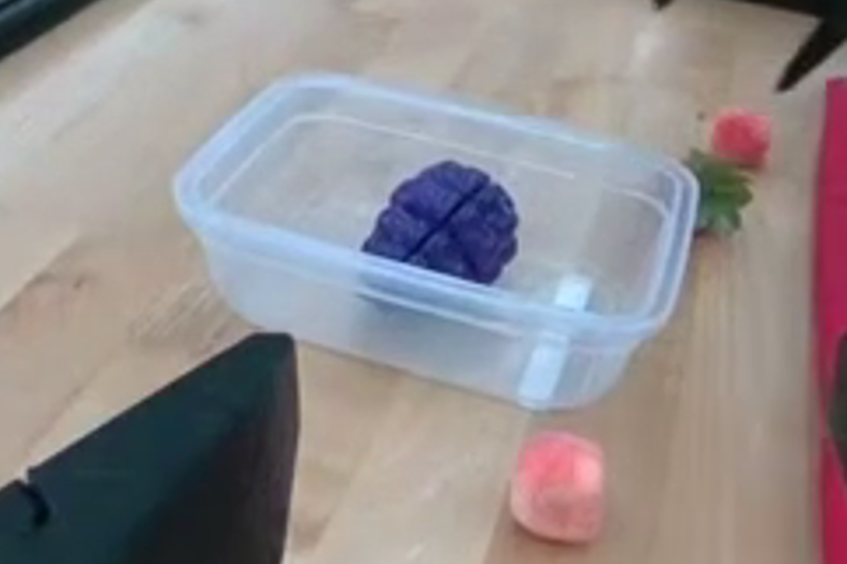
is the pink fruit near (558, 464) down or up from the purple fruit near (442, 232) in the photo? one word answer
down
Say right or left: which way should the pink fruit near (558, 464) move to be centred horizontally in this photo?
left
Does the pink fruit near (558, 464) measure more than 5 cm in width? Yes or no?
no
